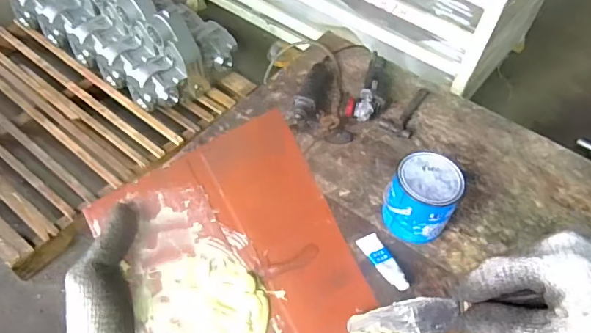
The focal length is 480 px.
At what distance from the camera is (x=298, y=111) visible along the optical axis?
132.0 centimetres

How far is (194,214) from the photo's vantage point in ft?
1.257

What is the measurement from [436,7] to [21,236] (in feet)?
4.996

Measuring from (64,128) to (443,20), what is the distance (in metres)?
1.381

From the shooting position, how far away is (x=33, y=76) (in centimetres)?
179.9

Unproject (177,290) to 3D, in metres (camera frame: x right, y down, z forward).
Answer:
(-0.091, 0.095, 0.366)

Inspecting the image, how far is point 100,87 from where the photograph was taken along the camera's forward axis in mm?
1814

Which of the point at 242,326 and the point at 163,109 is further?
the point at 163,109

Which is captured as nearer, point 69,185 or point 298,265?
point 298,265

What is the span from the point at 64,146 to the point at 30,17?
580 mm

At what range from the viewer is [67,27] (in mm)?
1806

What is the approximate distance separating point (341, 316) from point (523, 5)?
6.500 ft

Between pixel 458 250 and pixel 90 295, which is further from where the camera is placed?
pixel 458 250

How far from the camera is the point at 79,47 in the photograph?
1789mm

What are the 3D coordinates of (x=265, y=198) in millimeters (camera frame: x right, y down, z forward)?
(-24, 26, 387)

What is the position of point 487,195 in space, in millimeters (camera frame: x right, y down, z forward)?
(490, 74, 1216)

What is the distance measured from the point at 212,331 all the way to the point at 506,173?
3.622 ft

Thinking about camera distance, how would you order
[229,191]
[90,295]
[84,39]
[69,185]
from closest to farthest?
1. [90,295]
2. [229,191]
3. [69,185]
4. [84,39]

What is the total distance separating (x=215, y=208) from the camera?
1.266 ft

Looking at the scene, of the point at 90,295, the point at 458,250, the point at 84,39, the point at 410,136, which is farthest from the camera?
the point at 84,39

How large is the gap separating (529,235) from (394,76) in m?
0.598

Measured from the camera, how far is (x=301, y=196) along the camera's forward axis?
386 mm

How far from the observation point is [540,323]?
32.0cm
